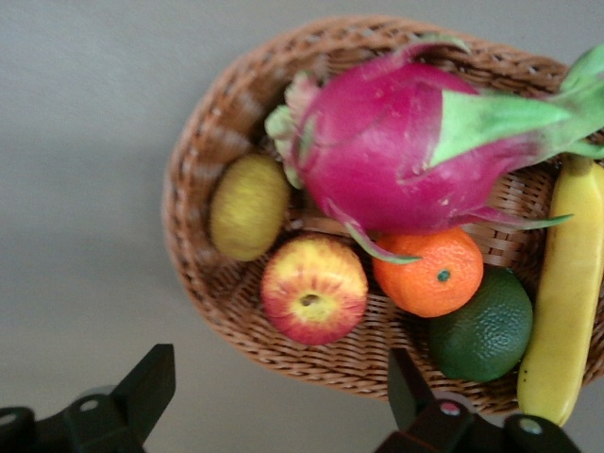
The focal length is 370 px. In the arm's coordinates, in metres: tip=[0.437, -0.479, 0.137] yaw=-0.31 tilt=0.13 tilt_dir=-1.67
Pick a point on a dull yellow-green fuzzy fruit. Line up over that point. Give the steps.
Dull yellow-green fuzzy fruit: pixel (250, 200)
Going straight down, the gripper lands at: (285, 308)
Offset right in the picture ≈ -0.018 m
Offset up in the picture ≈ 0.068 m
Picture right, in the arm's axes = (cos(yaw), sin(yaw)) = (cos(-0.31), sin(-0.31)) = (0.952, -0.305)
Picture up, in the arm's axes = (-sin(yaw), cos(yaw)) = (0.305, 0.952)
Move = offset right × picture right + offset up × picture up = -0.018 × (0.952, -0.305) + 0.068 × (0.305, 0.952) = (0.004, 0.070) m
New position = tip + move = (0.437, -0.479) + (0.004, 0.070) = (0.441, -0.409) m
Distance to move = √(0.004² + 0.070²) = 0.070 m
Lined up to begin with (within 0.02 m)? 0.070 ≥ 0.02, so no
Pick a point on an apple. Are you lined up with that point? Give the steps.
Apple: pixel (313, 285)
Going straight down, the gripper lands at: (285, 308)
Offset right in the picture ≈ 0.019 m
Offset up in the picture ≈ 0.014 m
Picture right, in the arm's axes = (cos(yaw), sin(yaw)) = (cos(-0.31), sin(-0.31)) = (0.952, -0.305)
Picture up, in the arm's axes = (-sin(yaw), cos(yaw)) = (0.305, 0.952)
Move = offset right × picture right + offset up × picture up = 0.019 × (0.952, -0.305) + 0.014 × (0.305, 0.952) = (0.022, 0.008) m
New position = tip + move = (0.437, -0.479) + (0.022, 0.008) = (0.459, -0.471) m
Distance to move = √(0.022² + 0.008²) = 0.023 m
Lined up (within 0.02 m)? 0.023 ≥ 0.02, so no
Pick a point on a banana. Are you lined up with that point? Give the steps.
Banana: pixel (552, 367)
Going straight down, the gripper lands at: (285, 308)
Offset right in the picture ≈ 0.178 m
Offset up in the picture ≈ -0.050 m
Picture right, in the arm's axes = (cos(yaw), sin(yaw)) = (cos(-0.31), sin(-0.31)) = (0.952, -0.305)
Picture up, in the arm's axes = (-sin(yaw), cos(yaw)) = (0.305, 0.952)
Move = offset right × picture right + offset up × picture up = 0.178 × (0.952, -0.305) + (-0.050) × (0.305, 0.952) = (0.154, -0.102) m
New position = tip + move = (0.437, -0.479) + (0.154, -0.102) = (0.591, -0.581) m
Distance to move = √(0.154² + (-0.102)²) = 0.185 m
Lined up (within 0.02 m)? 0.185 ≥ 0.02, so no
